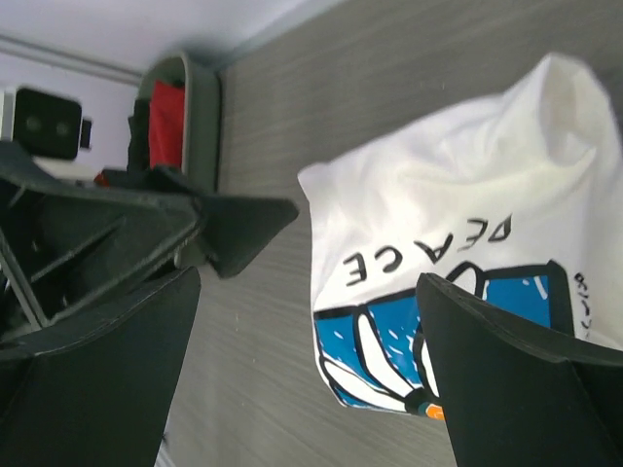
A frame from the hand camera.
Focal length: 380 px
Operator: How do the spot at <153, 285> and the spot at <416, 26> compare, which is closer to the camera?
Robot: The spot at <153, 285>, it seems.
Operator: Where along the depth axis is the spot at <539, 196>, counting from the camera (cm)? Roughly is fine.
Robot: I'd estimate 19 centimeters.
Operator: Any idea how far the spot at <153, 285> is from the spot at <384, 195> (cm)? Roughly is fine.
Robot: About 17 centimeters apart.
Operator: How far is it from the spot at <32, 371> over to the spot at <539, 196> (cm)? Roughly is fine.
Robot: I'd say 21 centimeters.
